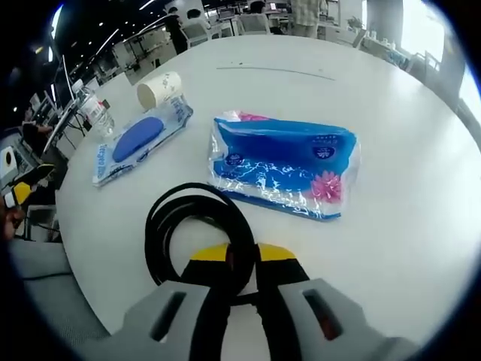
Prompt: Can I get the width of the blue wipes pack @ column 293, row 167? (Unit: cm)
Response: roughly 7.6cm

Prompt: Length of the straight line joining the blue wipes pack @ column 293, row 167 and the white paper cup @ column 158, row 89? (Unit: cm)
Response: roughly 27.4cm

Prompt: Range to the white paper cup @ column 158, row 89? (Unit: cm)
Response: roughly 23.4cm

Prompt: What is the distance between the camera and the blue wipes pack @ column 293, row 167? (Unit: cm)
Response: roughly 14.1cm

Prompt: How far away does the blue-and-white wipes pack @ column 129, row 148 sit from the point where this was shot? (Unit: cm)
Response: roughly 20.4cm

